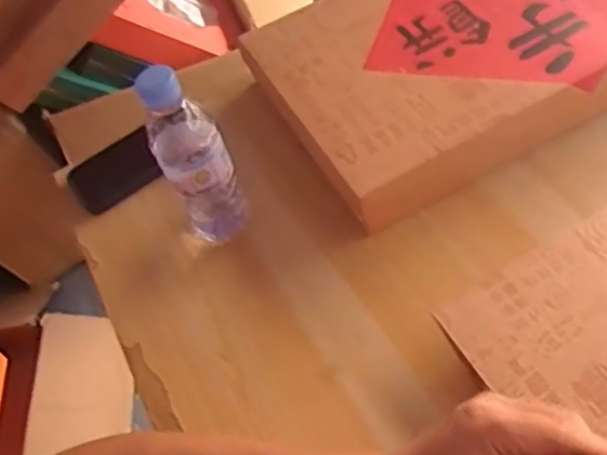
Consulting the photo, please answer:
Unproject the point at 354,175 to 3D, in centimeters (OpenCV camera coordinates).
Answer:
(4.5, -4.5, 57.4)

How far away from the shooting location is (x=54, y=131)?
1.329m

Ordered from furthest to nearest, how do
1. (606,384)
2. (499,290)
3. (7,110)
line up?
(7,110), (499,290), (606,384)

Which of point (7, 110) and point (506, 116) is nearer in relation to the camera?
point (506, 116)

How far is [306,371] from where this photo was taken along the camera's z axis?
21.11 inches

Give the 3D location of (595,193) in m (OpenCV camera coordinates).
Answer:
(0.248, -0.028, 0.551)

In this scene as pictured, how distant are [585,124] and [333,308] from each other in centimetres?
30.2

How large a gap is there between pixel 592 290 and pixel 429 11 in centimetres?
35.2

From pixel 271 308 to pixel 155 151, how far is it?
0.553ft

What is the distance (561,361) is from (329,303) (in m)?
0.193

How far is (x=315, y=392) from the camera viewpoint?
523mm

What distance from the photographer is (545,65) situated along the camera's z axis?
24.03 inches

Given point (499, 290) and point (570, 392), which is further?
point (499, 290)

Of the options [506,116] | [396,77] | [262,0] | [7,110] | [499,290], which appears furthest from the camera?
[262,0]

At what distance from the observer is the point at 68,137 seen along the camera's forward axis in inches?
53.66

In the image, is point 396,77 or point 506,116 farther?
point 396,77

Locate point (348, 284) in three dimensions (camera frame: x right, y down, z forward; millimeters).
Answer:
(40, 50, 572)

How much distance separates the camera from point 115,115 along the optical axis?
1374 mm

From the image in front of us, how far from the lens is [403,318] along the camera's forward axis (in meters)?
0.525

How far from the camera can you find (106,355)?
1.448 meters

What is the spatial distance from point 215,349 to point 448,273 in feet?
0.692

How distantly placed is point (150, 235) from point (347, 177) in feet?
0.718

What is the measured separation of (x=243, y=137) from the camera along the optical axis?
73.1 cm
